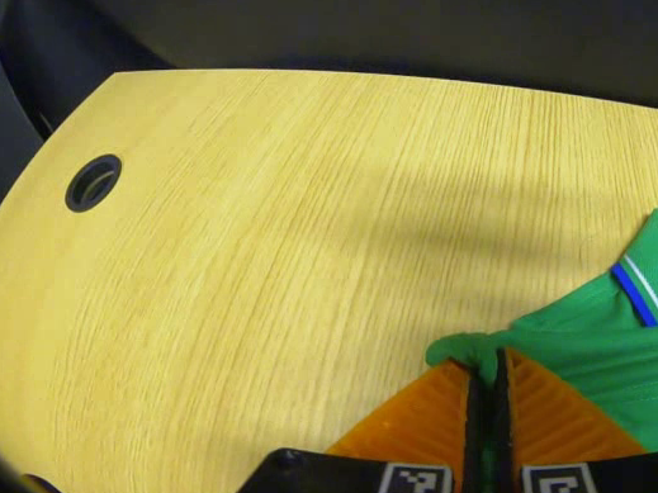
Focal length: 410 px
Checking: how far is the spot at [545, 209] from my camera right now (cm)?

Close to 17.3 cm.

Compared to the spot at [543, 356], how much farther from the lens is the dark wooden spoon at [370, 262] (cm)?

I don't see any dark wooden spoon in this image.

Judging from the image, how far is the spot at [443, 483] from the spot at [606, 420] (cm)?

It comes to 5.2 cm.

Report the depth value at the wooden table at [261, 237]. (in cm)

The depth is 20.7 cm.

